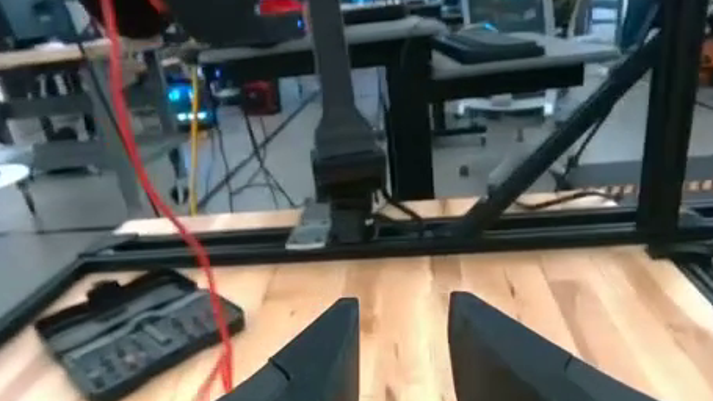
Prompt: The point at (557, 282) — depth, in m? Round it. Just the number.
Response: 0.53

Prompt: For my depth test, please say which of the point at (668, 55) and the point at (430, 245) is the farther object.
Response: point at (430, 245)

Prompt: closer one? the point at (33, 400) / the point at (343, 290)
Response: point at (33, 400)

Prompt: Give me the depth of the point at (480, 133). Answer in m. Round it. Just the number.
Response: 3.65

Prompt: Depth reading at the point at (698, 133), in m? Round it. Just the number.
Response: 3.26

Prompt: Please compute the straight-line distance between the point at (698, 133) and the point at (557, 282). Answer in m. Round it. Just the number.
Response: 3.42

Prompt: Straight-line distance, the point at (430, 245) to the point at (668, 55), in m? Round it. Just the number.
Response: 0.32

